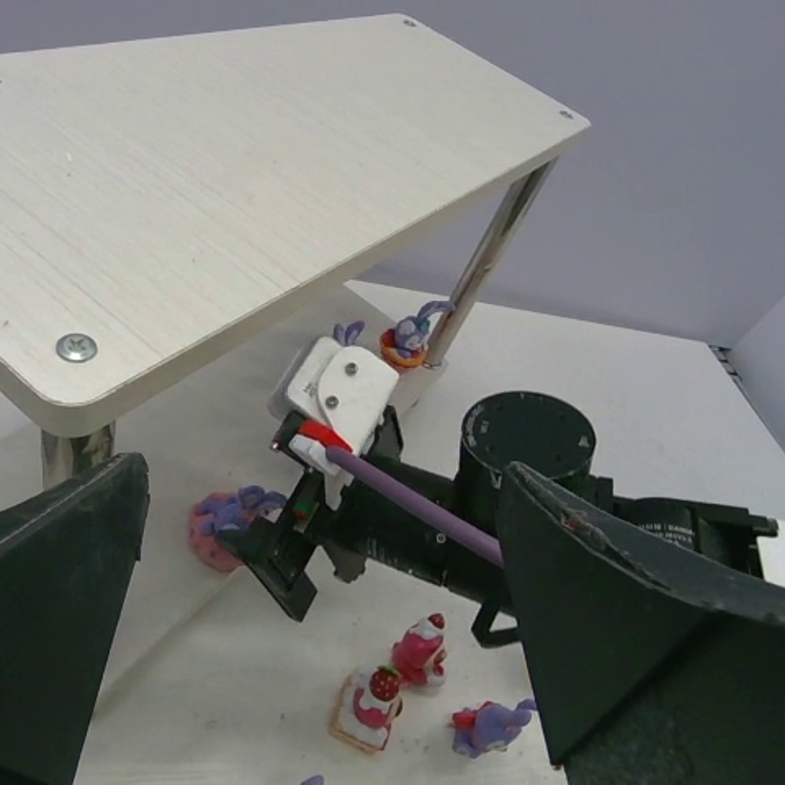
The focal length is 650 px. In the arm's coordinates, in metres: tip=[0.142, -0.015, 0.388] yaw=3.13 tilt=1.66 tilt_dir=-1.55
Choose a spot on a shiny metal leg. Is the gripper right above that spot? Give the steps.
Shiny metal leg: at (71, 457)
Going straight down, the gripper lands at: (284, 551)
Error right in the picture ≈ -0.070 m
Error up in the picture ≈ 0.047 m
Picture right, in the arm's axes = (cos(yaw), sin(yaw)) = (cos(3.13), sin(3.13)) = (-1.000, 0.012)
Picture up, in the arm's axes = (-sin(yaw), cos(yaw)) = (-0.012, -1.000)
Move = error right · picture right + error up · picture up = -0.070 · (-1.000, 0.012) + 0.047 · (-0.012, -1.000) = (0.069, -0.048) m
New position = tip + move = (0.142, -0.015) + (0.069, -0.048) = (0.211, -0.063) m
Length of the move = √(0.069² + (-0.048)²) = 0.084 m
Lined up (within 0.02 m)? 0.084 ≥ 0.02, so no
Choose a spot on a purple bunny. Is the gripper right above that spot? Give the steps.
Purple bunny: at (484, 728)
Going straight down, the gripper lands at: (284, 551)
Error right in the picture ≈ 0.218 m
Error up in the picture ≈ 0.067 m, ignoring height (the point only appears below the landing spot because of the viewpoint)
Picture right, in the arm's axes = (cos(yaw), sin(yaw)) = (cos(3.13), sin(3.13)) = (-1.000, 0.012)
Picture up, in the arm's axes = (-sin(yaw), cos(yaw)) = (-0.012, -1.000)
Move = error right · picture right + error up · picture up = 0.218 · (-1.000, 0.012) + 0.067 · (-0.012, -1.000) = (-0.219, -0.064) m
New position = tip + move = (0.142, -0.015) + (-0.219, -0.064) = (-0.077, -0.079) m
Length of the move = √((-0.219)² + (-0.064)²) = 0.228 m
Lined up (within 0.02 m)? 0.228 ≥ 0.02, so no
